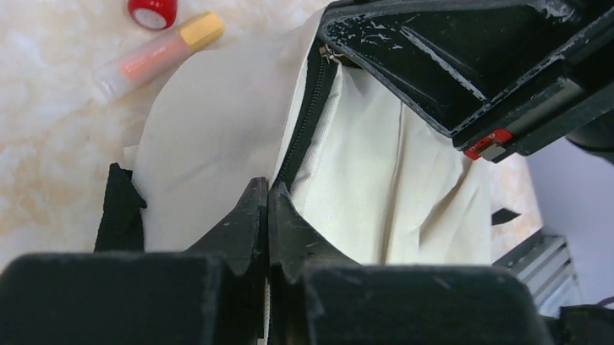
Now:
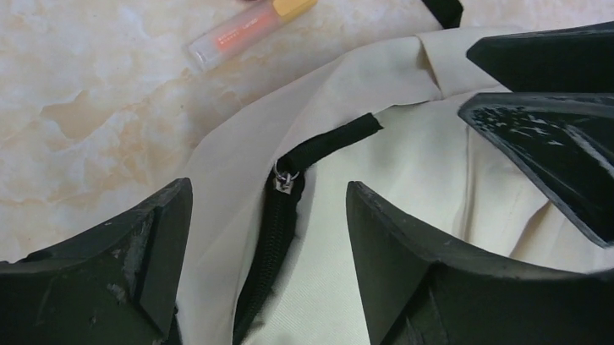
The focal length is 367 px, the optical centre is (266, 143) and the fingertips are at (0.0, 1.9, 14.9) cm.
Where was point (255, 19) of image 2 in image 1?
[163, 48]
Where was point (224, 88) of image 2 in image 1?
[133, 118]
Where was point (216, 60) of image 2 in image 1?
[123, 89]
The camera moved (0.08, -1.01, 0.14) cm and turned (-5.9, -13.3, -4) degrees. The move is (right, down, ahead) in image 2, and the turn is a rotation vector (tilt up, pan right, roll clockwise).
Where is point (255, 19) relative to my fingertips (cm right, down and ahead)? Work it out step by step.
In image 1: (163, 48)
Lens distortion: small
Without the rotation = (163, 48) rotated by (5.9, 13.3, 4) degrees = (257, 6)
Parallax in y = 6 - 19 = -13 px
Pixels from centre = 6 - 143 = -137 px
Depth = (focal length * move down - pixels from centre * move ahead) / parallax = (367 * (-1.01) - (-137) * 0.14) / (-13) = (-370.67 - (-19.18)) / (-13) = -351.49 / (-13) = 27.0 cm
Right of the camera = (x - centre x) * depth / focal length = (255 - 266) * 27.0 / 367 = -0.8 cm
Down from the camera = (y - centre y) * depth / focal length = (19 - 143) * 27.0 / 367 = -9.1 cm
From the fingertips = (right, down, depth) - fingertips = (-0.8, -9.1, 27.0) - (0.0, 1.9, 14.9) = (-0.8, -11.0, 12.1) cm
Is that point where the fingertips would close? no
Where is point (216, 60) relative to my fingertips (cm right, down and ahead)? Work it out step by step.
In image 1: (123, 89)
Lens distortion: small
Without the rotation = (123, 89) rotated by (5.9, 13.3, 4) degrees = (218, 47)
Parallax in y = 47 - 60 = -13 px
Pixels from centre = 47 - 143 = -96 px
Depth = (focal length * move down - pixels from centre * move ahead) / parallax = (367 * (-1.01) - (-96) * 0.14) / (-13) = (-370.67 - (-13.44)) / (-13) = -357.23 / (-13) = 27.5 cm
Right of the camera = (x - centre x) * depth / focal length = (216 - 266) * 27.5 / 367 = -3.7 cm
Down from the camera = (y - centre y) * depth / focal length = (60 - 143) * 27.5 / 367 = -6.2 cm
From the fingertips = (right, down, depth) - fingertips = (-3.7, -6.2, 27.5) - (0.0, 1.9, 14.9) = (-3.7, -8.1, 12.6) cm
Is that point where the fingertips would close? no
